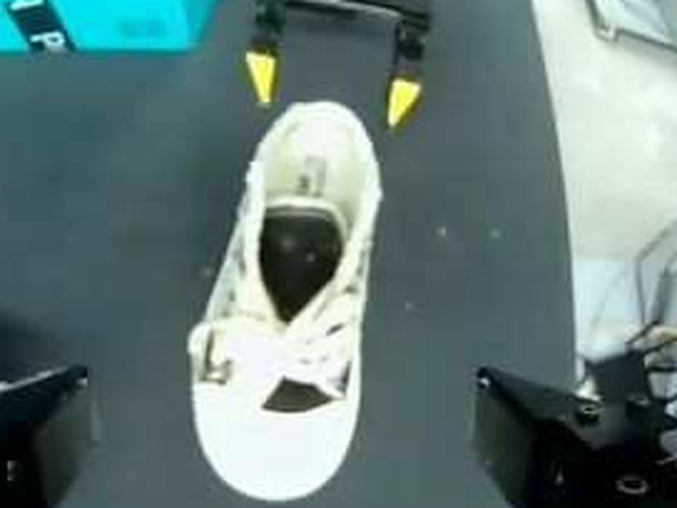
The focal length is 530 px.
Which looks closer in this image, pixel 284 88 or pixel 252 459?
pixel 252 459

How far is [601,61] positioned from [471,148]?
1544mm

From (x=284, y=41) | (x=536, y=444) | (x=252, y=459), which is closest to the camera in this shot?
(x=536, y=444)

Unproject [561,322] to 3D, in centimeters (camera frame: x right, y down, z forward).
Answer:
(16.4, 5.3, 36.3)

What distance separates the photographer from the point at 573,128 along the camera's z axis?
4.719 ft

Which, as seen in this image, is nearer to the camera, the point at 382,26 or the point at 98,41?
the point at 98,41

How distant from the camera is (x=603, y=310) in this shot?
1081mm

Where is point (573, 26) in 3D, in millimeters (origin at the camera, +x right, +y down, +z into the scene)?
(892, -805, 1675)

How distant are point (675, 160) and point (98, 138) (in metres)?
1.670

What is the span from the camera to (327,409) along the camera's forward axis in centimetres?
27.7

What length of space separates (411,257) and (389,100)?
114 millimetres

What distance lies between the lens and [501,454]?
97 mm

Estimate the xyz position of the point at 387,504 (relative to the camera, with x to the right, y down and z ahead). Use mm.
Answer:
(33, 155, 299)

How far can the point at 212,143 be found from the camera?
16.00 inches

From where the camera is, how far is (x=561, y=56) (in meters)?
1.587

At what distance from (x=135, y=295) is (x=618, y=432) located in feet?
1.067

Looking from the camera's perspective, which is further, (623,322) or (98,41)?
(623,322)

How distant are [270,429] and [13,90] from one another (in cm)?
39.6

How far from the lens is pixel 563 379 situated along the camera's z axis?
0.343 m

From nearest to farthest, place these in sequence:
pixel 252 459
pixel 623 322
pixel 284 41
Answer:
pixel 252 459 < pixel 284 41 < pixel 623 322

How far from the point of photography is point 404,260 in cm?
37.5

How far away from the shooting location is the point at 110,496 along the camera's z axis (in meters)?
0.282

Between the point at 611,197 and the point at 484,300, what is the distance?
46.62 inches
